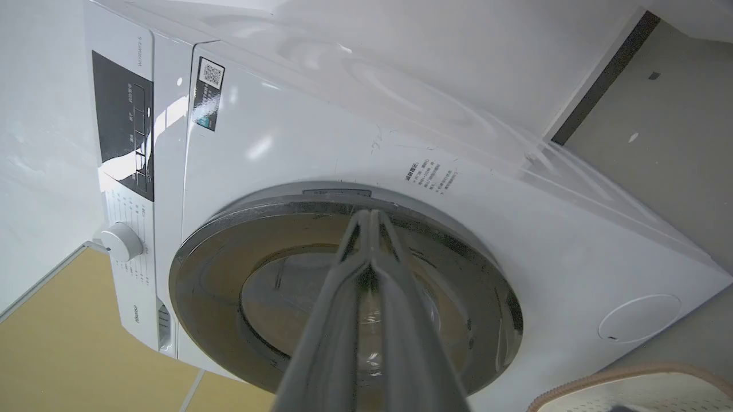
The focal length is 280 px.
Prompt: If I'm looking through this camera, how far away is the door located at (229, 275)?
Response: 38.1 centimeters

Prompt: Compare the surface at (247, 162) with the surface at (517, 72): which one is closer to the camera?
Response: the surface at (247, 162)

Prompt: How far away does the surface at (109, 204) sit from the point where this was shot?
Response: 38.6 centimeters

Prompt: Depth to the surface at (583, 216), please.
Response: 31.0 centimeters

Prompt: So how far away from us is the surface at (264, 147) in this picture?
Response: 28.9 centimeters

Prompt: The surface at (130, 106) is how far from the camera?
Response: 29.4 centimeters

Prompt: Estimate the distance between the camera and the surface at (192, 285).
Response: 37.8 centimeters

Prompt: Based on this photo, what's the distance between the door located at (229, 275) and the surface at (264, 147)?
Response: 19.9 centimeters

